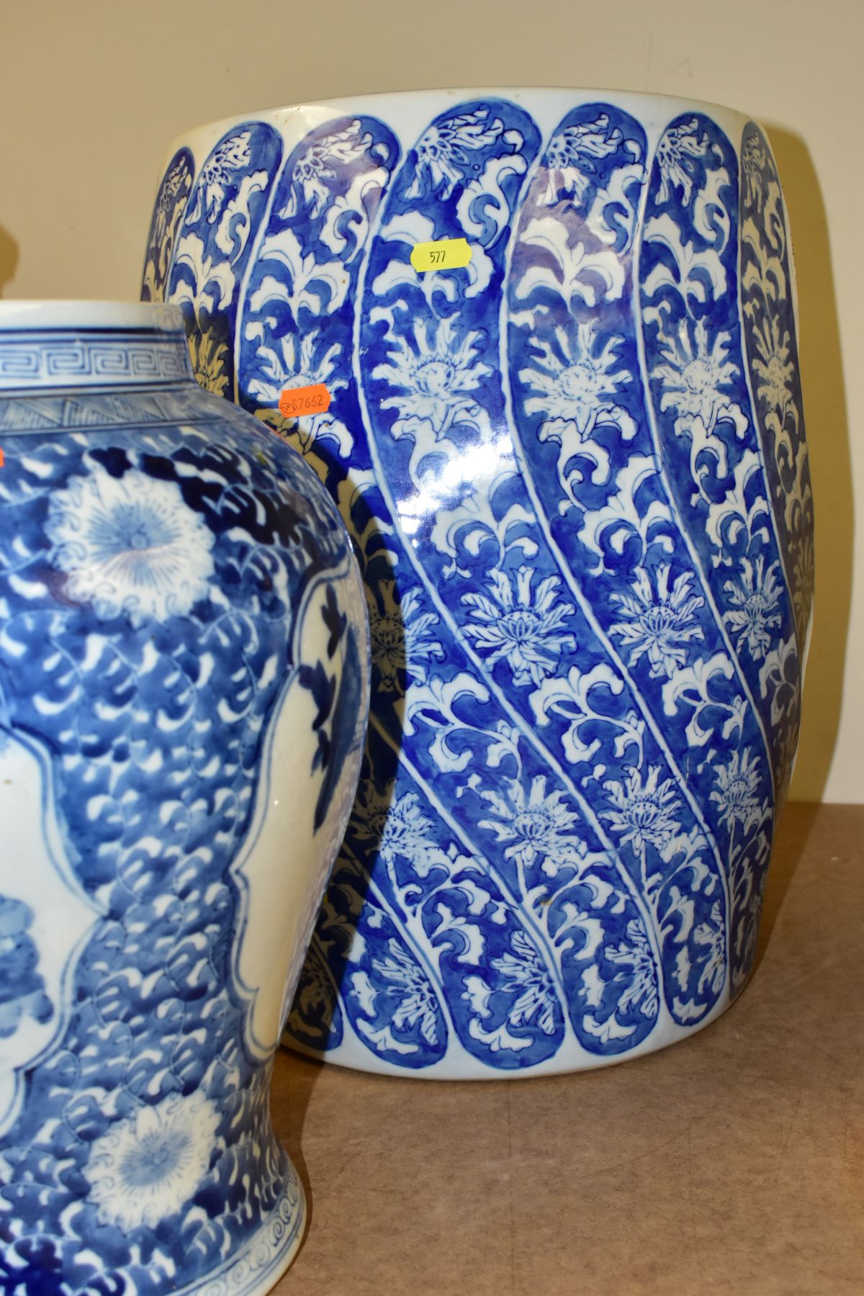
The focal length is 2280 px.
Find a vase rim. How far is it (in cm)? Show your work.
Position in the image: (463, 93)
Edge pixels: (175, 136), (747, 113)
Apparent size = sqrt((747 - 175)^2 + (136 - 113)^2) = 572 px
True size: about 26.1 cm
Depth = focal length * true size / apparent size = 2280 * 26.1 / 572 = 104.0 cm
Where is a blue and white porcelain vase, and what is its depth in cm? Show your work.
Position in the image: (525, 541)
Edge pixels: (478, 97), (587, 1062)
Apparent size = sqrt((587 - 478)^2 + (1062 - 97)^2) = 971 px
True size: about 44.9 cm
Depth = focal length * true size / apparent size = 2280 * 44.9 / 971 = 105.4 cm
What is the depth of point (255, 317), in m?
1.06
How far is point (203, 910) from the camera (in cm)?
89.7
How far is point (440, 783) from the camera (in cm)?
106.1
